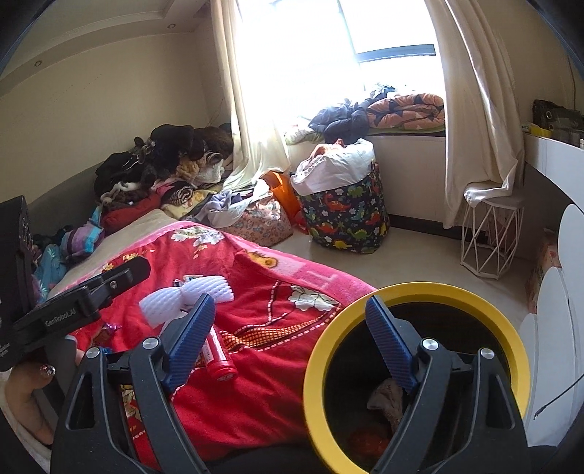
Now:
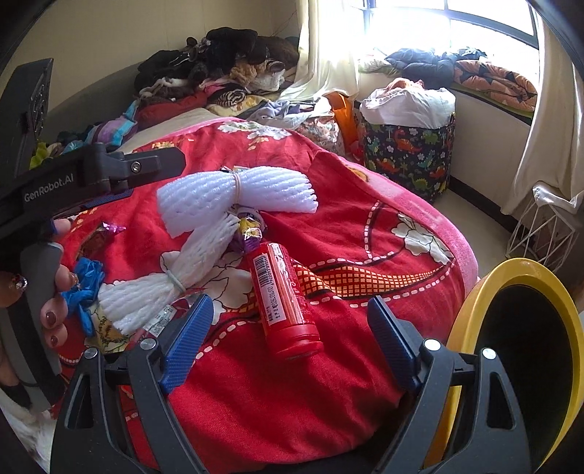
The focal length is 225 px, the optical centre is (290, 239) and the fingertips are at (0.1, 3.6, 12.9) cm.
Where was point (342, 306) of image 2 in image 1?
[250, 351]
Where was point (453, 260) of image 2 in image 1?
[339, 305]
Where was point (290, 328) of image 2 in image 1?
[216, 363]
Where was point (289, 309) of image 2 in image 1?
[215, 354]
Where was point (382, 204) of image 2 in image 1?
[280, 282]
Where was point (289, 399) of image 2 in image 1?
[228, 404]
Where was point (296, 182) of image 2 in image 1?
[217, 284]
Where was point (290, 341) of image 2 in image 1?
[217, 369]
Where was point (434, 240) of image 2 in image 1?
[319, 296]
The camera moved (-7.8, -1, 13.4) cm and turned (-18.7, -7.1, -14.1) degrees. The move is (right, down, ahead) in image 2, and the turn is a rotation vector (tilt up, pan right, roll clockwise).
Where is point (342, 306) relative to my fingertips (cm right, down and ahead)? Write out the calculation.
Match in image 1: (250, 351)
Lens distortion: too large to triangulate
Depth by eye ~ 15.8 cm
Right of the camera ~ 3.9 cm
Down from the camera ~ 5.0 cm
From the fingertips = (right, down, depth) - fingertips = (3.9, 5.0, 15.8) - (0.1, 3.6, 12.9) = (3.8, 1.4, 2.9) cm
Between the fingers? no
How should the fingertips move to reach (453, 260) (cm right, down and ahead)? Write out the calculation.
Match in image 1: (339, 305)
Lens distortion: too large to triangulate
Depth by eye ~ 19.7 cm
Right of the camera ~ 17.9 cm
Down from the camera ~ 2.3 cm
From the fingertips = (right, down, depth) - fingertips = (17.9, 2.3, 19.7) - (0.1, 3.6, 12.9) = (17.8, -1.3, 6.8) cm
Between the fingers? no
